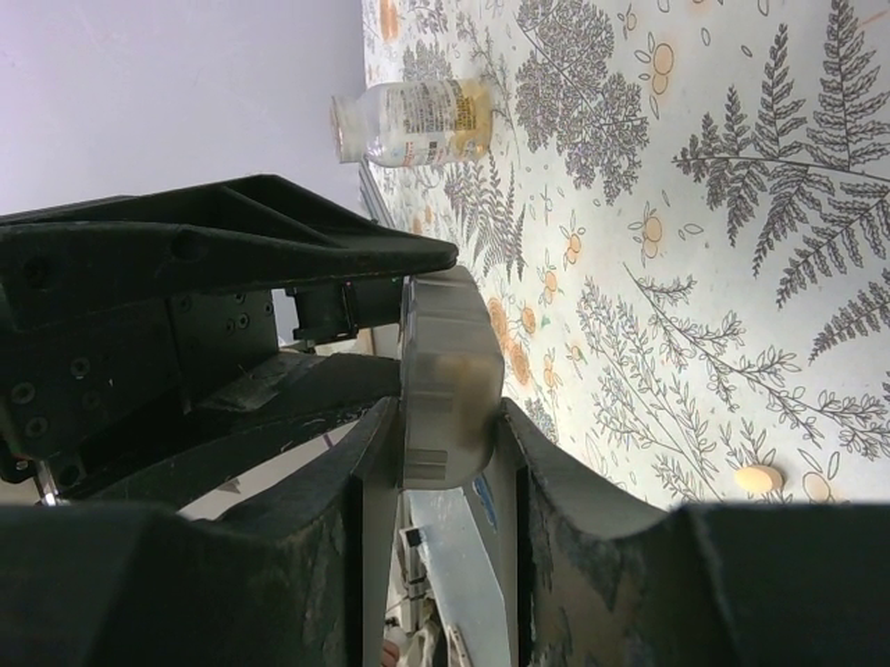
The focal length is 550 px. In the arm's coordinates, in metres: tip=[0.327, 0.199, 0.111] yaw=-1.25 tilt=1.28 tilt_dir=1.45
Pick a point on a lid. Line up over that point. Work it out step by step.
Lid: at (348, 125)
Where the gripper would land: (745, 352)
Offset right in the picture ≈ -0.222 m
Offset up in the picture ≈ 0.058 m
Picture right, in the arm's axes = (cos(yaw), sin(yaw)) = (cos(-1.25), sin(-1.25)) = (0.315, -0.949)
Picture up, in the arm's axes = (-sin(yaw), cos(yaw)) = (0.949, 0.315)
Move = offset right × picture right + offset up × picture up = -0.222 × (0.315, -0.949) + 0.058 × (0.949, 0.315) = (-0.015, 0.229) m
Goal = tip + move = (0.327, 0.199) + (-0.015, 0.229) = (0.312, 0.428) m
Length of the move = √((-0.015)² + 0.229²) = 0.229 m
Lined up to begin with (within 0.02 m)? 0.229 ≥ 0.02, so no
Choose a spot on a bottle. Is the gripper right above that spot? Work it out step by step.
Bottle: at (412, 124)
Where the gripper would land: (745, 352)
Offset right in the picture ≈ -0.218 m
Offset up in the picture ≈ 0.058 m
Picture right, in the arm's axes = (cos(yaw), sin(yaw)) = (cos(-1.25), sin(-1.25)) = (0.315, -0.949)
Picture up, in the arm's axes = (-sin(yaw), cos(yaw)) = (0.949, 0.315)
Move = offset right × picture right + offset up × picture up = -0.218 × (0.315, -0.949) + 0.058 × (0.949, 0.315) = (-0.014, 0.225) m
Goal = tip + move = (0.327, 0.199) + (-0.014, 0.225) = (0.313, 0.424) m
Length of the move = √((-0.014)² + 0.225²) = 0.225 m
Lined up (within 0.02 m)? 0.225 ≥ 0.02, so no
